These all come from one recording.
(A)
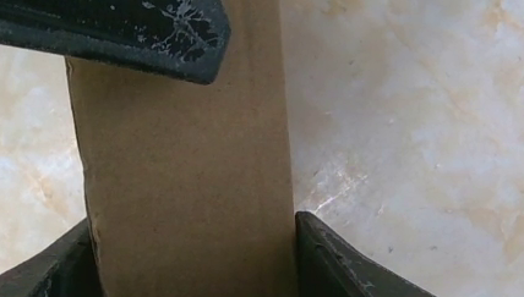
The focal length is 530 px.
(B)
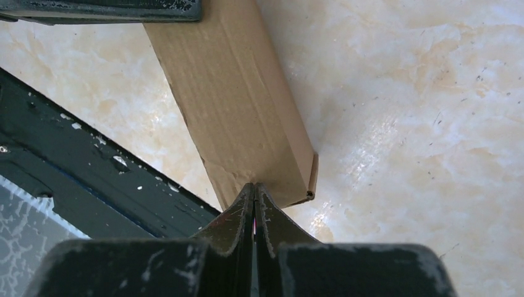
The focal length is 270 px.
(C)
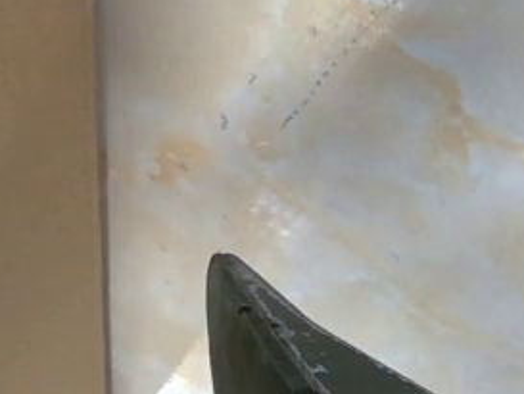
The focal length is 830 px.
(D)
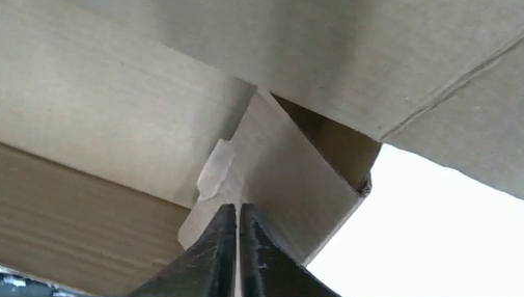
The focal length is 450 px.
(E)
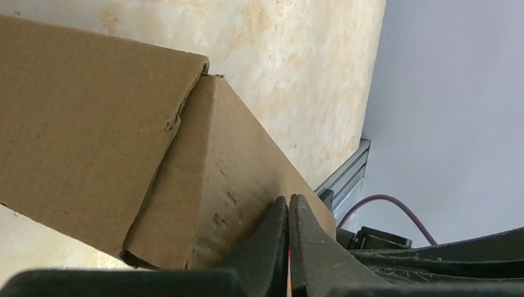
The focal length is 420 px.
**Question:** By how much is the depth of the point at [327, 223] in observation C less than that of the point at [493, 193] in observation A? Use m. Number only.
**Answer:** 0.047

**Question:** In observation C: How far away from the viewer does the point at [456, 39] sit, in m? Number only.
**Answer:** 0.162

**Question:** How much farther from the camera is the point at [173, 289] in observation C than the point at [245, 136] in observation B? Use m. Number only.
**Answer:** 0.054

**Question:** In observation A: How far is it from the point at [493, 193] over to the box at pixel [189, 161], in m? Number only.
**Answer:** 0.160

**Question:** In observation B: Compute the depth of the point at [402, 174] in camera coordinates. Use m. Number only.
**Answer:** 0.230

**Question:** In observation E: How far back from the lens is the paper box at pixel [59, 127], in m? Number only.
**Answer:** 0.111

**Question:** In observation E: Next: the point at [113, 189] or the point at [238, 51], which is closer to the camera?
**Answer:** point at [113, 189]

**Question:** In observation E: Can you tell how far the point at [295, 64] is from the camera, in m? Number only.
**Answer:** 0.372

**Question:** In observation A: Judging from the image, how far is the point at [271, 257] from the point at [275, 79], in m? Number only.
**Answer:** 0.042

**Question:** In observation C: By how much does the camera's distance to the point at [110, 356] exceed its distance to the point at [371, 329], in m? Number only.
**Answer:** 0.029

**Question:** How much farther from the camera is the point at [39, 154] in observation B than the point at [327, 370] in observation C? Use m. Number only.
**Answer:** 0.204

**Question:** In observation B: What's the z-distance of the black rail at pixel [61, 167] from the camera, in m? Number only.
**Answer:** 0.299

